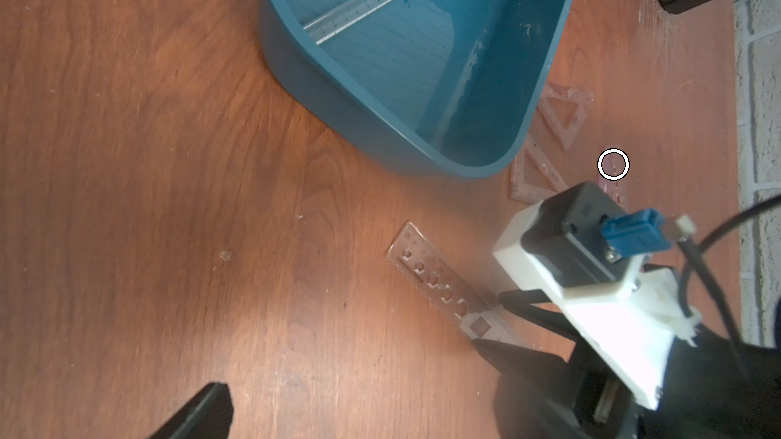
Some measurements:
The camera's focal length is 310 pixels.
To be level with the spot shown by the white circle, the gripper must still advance 26.6 centimetres.
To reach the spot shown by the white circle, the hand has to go right.
